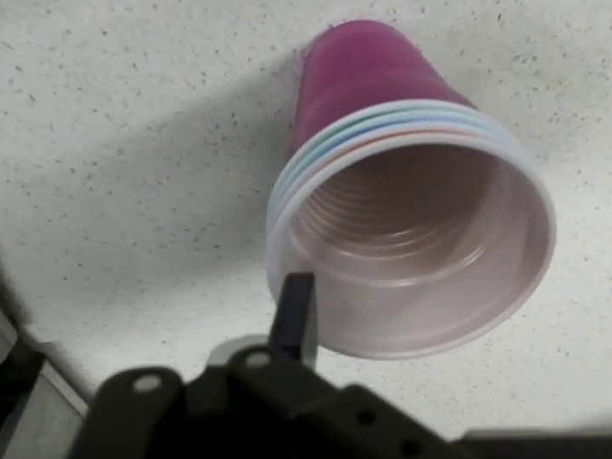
How far away from the viewer does the spot at pixel x=584, y=419 sit?
(A) 104 centimetres (B) 48 centimetres
(B) 48 centimetres
Tell me the distance between the camera and the spot at pixel x=563, y=391.
(A) 64 centimetres (B) 46 centimetres (C) 91 centimetres
(B) 46 centimetres
depth from camera for the spot at pixel x=535, y=426
(A) 22 centimetres (B) 48 centimetres
(B) 48 centimetres
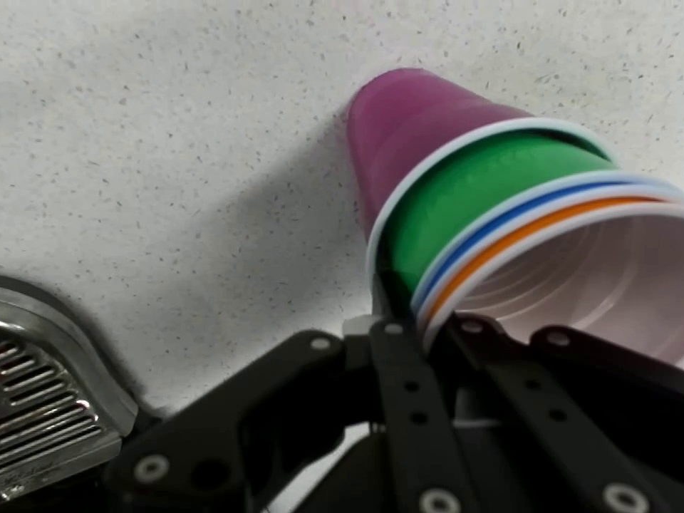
How far away from the viewer does the spot at pixel x=465, y=30 sit?
(A) 25 centimetres (B) 46 centimetres (C) 85 centimetres
(A) 25 centimetres
Tell me the distance between the camera and the orange cup at pixel x=530, y=226.
(A) 29 centimetres (B) 13 centimetres
(B) 13 centimetres
depth from camera for the spot at pixel x=231, y=400
(A) 10 centimetres (B) 20 centimetres
(A) 10 centimetres
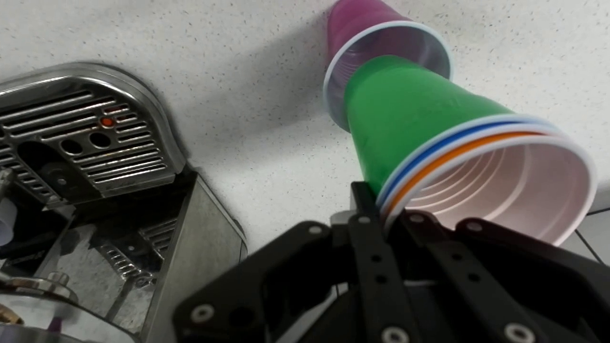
How far away from the viewer does the green cup at pixel x=405, y=110 sit?
(A) 6 centimetres (B) 9 centimetres (C) 27 centimetres (D) 16 centimetres
(D) 16 centimetres
Tell me the distance between the camera and the spot at pixel x=189, y=79.
(A) 36 centimetres (B) 25 centimetres
(A) 36 centimetres
depth from camera for the spot at pixel x=357, y=80
(A) 14 centimetres (B) 22 centimetres (C) 9 centimetres
(B) 22 centimetres
